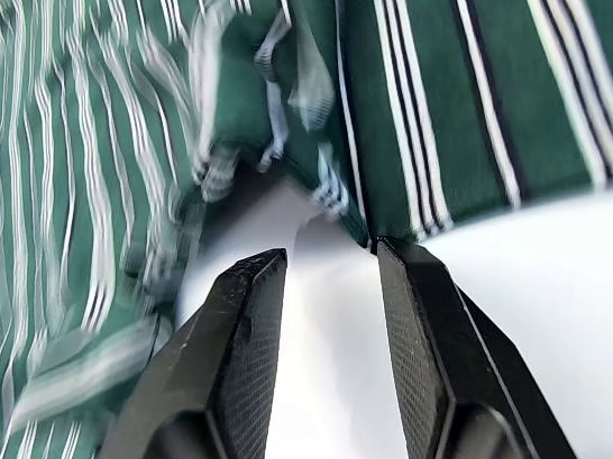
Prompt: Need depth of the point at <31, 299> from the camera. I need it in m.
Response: 0.179 metres

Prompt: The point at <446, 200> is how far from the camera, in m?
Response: 0.092 metres

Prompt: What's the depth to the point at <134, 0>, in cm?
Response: 18.3 centimetres

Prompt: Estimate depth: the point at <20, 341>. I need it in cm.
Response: 17.5 centimetres

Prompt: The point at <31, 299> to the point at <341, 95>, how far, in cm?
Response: 18.8 centimetres

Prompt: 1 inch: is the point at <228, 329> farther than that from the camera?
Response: Yes

